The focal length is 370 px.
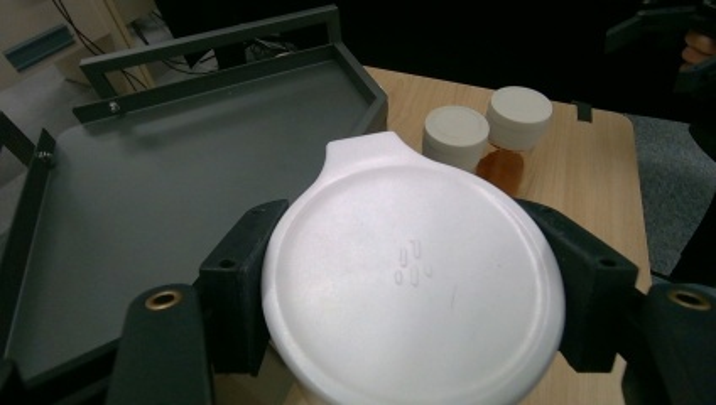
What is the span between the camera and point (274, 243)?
0.083 metres

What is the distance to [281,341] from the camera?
7.2 centimetres

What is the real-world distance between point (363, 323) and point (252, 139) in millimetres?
273

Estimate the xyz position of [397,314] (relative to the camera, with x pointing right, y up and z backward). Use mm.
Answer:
(8, -23, -74)

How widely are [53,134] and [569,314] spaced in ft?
7.473

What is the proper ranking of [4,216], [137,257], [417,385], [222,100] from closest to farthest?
[417,385] → [137,257] → [222,100] → [4,216]

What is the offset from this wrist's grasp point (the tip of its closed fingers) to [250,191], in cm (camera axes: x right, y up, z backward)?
(-9.2, 1.7, -16.7)

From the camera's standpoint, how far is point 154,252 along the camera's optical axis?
254 millimetres

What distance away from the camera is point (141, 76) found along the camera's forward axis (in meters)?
1.691

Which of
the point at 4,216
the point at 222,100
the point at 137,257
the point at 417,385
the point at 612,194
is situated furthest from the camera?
the point at 4,216

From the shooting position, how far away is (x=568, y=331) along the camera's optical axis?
0.258 feet

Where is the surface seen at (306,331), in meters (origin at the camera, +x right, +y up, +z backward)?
(-0.010, -0.025, -0.072)

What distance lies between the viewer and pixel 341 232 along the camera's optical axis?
0.085m

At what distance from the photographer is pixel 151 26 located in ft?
7.013

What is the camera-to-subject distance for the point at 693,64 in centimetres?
42.3

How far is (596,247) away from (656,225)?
1.548 metres

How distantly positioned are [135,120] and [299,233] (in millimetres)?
342

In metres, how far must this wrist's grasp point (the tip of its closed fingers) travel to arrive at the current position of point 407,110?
0.580

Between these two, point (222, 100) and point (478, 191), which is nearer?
point (478, 191)

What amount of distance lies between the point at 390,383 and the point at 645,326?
46 mm

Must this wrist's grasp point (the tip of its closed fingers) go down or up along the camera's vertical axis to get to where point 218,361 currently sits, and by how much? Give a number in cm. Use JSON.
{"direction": "down", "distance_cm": 2.6}

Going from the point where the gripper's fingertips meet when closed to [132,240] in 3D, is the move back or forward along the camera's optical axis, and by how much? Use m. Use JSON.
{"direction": "forward", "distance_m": 0.149}

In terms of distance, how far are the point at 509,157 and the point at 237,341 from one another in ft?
1.262

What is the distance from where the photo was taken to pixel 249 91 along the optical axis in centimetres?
36.1

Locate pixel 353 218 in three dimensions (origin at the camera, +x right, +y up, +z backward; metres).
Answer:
(-0.001, -0.004, -0.087)

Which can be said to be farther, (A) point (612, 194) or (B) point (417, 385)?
(A) point (612, 194)
